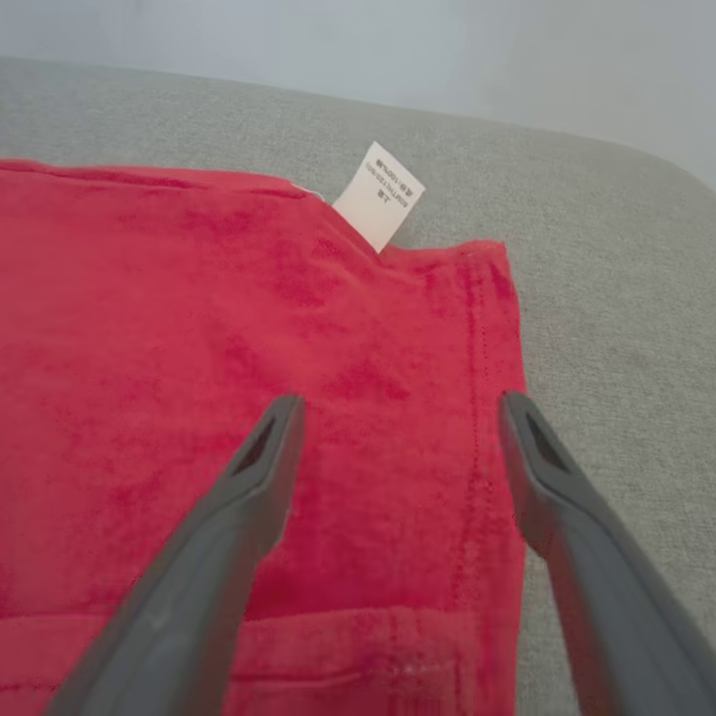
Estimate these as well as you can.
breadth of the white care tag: 23 millimetres
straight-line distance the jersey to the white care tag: 104 millimetres
